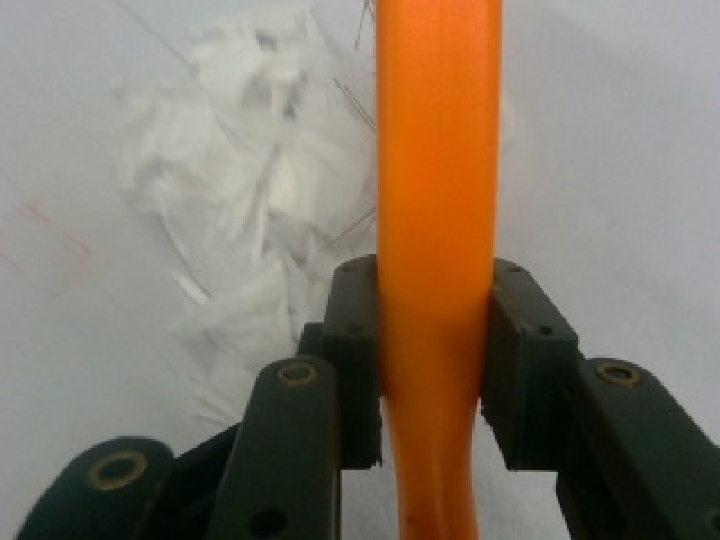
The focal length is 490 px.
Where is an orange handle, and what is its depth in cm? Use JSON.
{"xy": [439, 34], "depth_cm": 8.0}
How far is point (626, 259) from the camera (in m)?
0.17
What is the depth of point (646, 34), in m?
0.20
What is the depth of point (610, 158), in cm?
18.4
